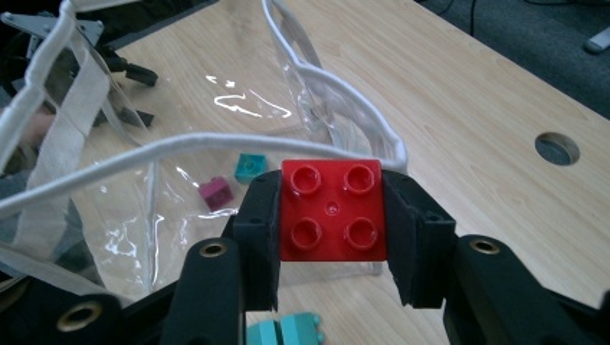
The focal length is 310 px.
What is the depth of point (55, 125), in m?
0.25
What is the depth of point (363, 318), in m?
0.30
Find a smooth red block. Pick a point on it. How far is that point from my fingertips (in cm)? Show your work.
Where the fingertips would meet: pixel (329, 190), depth ≈ 11.2 cm
Smooth red block: pixel (331, 207), depth ≈ 9.8 cm
Ahead = object depth − fingertip depth = 9.8 − 11.2 = -1.4 cm
Right of the fingertips ≈ 0.0 cm
Down from the fingertips ≈ 0.4 cm
Straight-line distance = √(ahead² + right² + down²) = √((-1.4)² + 0.0² + 0.4²) = 1.5 cm
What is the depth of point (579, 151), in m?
0.38
